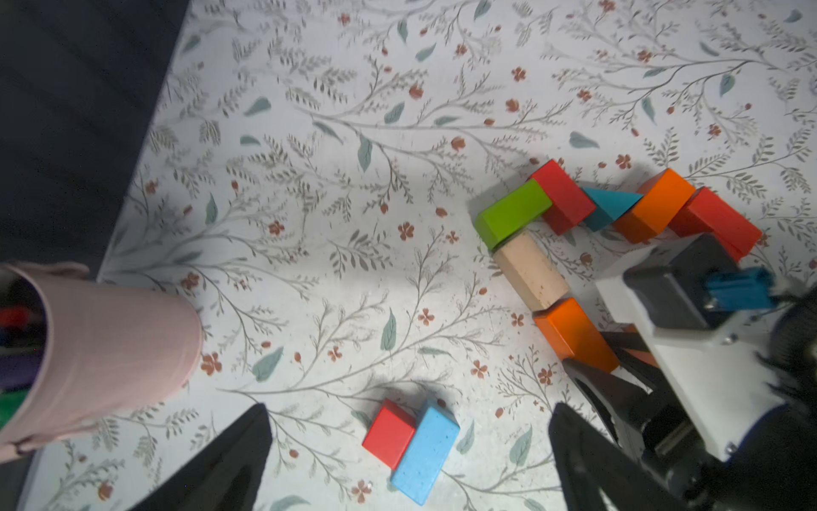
Q1. Tell me the width of the green brick at (x=526, y=203) in the real world. Reply in plain English.
A1. 0.030 metres

Q2. Along the viewing direction, how far away is the green brick at (x=526, y=203)? Reply in plain English.
A2. Estimated at 0.254 metres.

Q3. What's the depth of the orange brick at (x=574, y=337) in this frame? Reply in plain English.
A3. I'd say 0.229 metres.

Q4. Quick one: depth of the light-blue block at (x=424, y=458)? Reply in plain English.
A4. About 0.210 metres from the camera.

Q5. Along whichever side is longest, how long is the green brick at (x=526, y=203)? Reply in plain English.
A5. My estimate is 0.066 metres.

